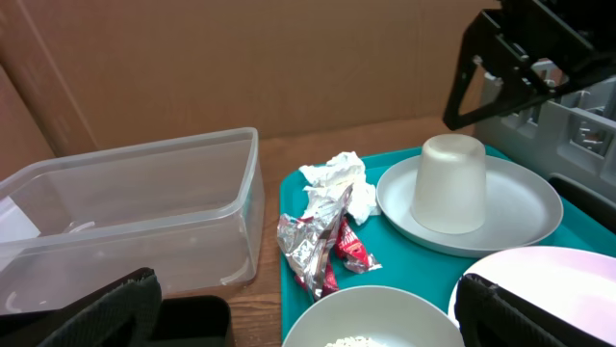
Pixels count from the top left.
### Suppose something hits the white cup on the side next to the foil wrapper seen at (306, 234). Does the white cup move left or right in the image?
right

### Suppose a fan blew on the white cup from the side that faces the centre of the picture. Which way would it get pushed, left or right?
right

